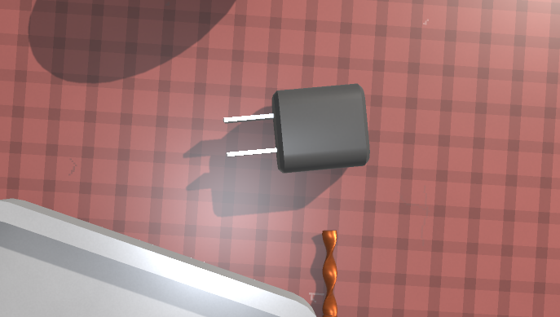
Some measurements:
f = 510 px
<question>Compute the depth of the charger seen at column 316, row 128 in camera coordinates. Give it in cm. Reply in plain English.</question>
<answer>The camera is separated from the charger seen at column 316, row 128 by 17.9 cm.</answer>
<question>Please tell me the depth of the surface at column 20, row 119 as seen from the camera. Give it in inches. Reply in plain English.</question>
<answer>The distance from the camera to the surface at column 20, row 119 is 7.7 in.</answer>
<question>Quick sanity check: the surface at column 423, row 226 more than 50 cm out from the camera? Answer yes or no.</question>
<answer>no</answer>
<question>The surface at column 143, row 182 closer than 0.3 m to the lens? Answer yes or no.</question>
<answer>yes</answer>
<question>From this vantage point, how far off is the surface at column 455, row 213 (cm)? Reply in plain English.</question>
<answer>Looking through the camera, the surface at column 455, row 213 is about 20.5 cm away.</answer>
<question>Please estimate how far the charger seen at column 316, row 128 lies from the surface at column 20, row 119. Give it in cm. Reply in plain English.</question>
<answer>Going straight from the charger seen at column 316, row 128 to the surface at column 20, row 119 covers 11.6 cm.</answer>
